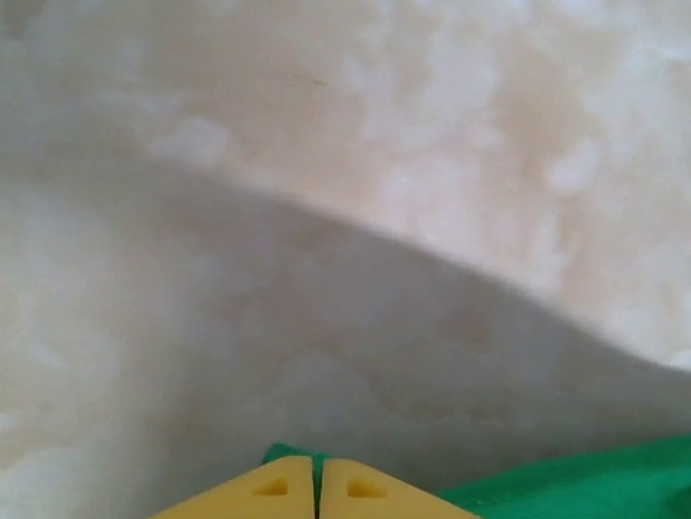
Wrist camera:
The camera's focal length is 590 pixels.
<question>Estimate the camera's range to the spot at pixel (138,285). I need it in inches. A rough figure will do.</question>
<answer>6 in</answer>
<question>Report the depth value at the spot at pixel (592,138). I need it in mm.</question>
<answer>214 mm</answer>
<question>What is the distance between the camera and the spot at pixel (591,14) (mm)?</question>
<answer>210 mm</answer>
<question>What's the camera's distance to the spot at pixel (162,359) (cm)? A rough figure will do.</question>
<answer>15 cm</answer>
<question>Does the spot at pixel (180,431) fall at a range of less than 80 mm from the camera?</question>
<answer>Nope</answer>
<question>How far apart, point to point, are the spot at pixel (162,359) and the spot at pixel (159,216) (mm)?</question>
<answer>37 mm</answer>
